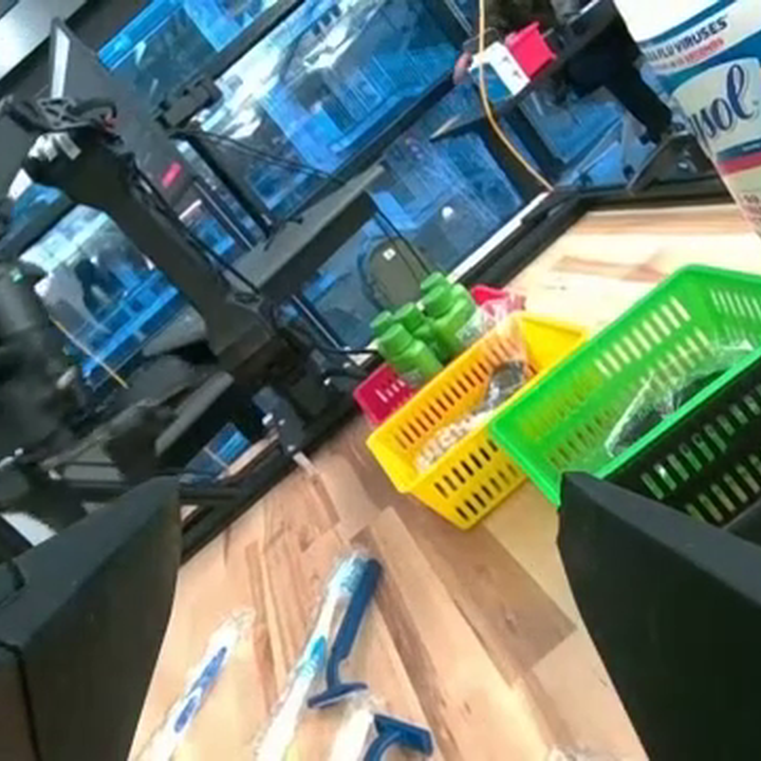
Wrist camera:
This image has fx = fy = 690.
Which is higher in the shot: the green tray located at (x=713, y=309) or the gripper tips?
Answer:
the green tray located at (x=713, y=309)
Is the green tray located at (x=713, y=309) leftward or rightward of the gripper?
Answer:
right
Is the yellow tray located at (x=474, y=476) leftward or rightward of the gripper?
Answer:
right
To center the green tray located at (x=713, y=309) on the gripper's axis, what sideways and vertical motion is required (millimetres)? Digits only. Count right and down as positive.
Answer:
(216, 42)
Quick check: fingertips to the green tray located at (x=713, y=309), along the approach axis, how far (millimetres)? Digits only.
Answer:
284
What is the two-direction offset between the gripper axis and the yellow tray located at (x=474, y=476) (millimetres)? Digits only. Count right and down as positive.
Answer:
(88, 151)
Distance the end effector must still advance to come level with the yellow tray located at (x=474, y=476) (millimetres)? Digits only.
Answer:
286
